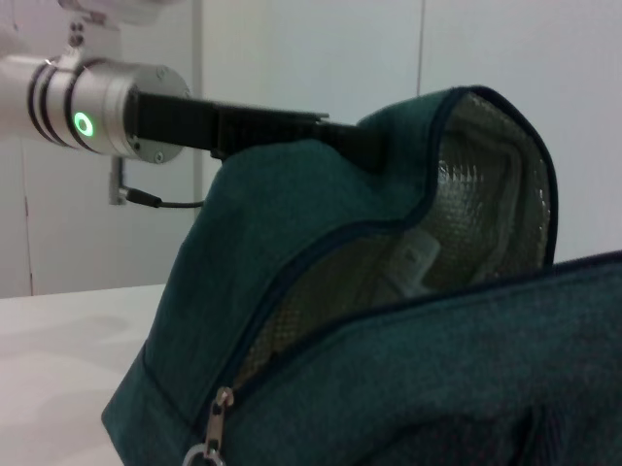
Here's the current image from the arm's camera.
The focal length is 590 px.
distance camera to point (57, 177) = 100.4 cm.
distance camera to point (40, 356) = 58.7 cm.
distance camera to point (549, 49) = 46.2 cm.
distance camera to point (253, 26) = 88.9 cm.
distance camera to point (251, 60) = 90.6 cm.
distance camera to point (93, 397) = 51.2 cm.
